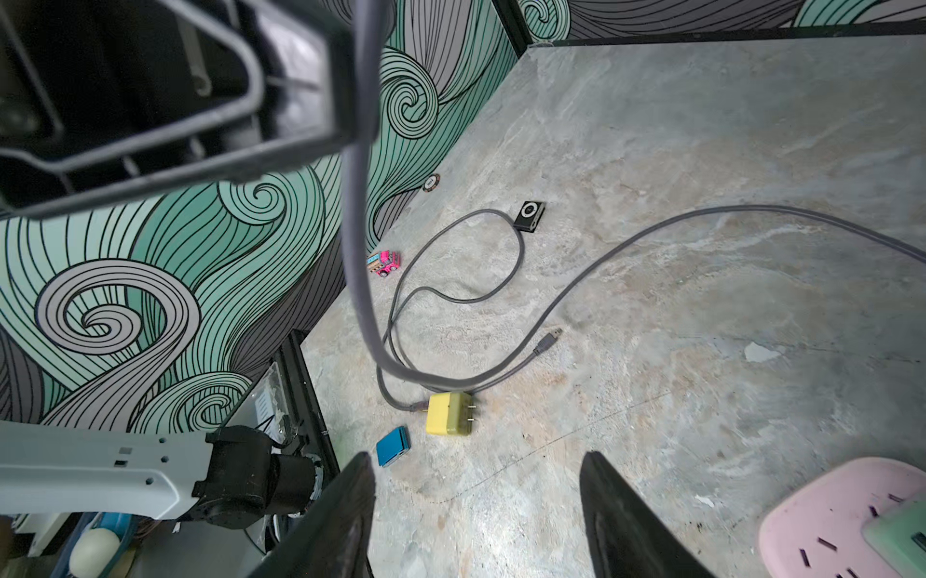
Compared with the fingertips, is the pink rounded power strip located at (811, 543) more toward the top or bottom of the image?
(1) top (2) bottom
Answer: 2
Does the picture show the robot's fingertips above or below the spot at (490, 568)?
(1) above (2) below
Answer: 1
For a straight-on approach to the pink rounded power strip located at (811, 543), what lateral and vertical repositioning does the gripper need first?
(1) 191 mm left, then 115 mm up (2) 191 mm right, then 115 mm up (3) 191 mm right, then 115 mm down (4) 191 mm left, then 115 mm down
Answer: 3
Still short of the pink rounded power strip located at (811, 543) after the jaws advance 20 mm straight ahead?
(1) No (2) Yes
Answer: 2
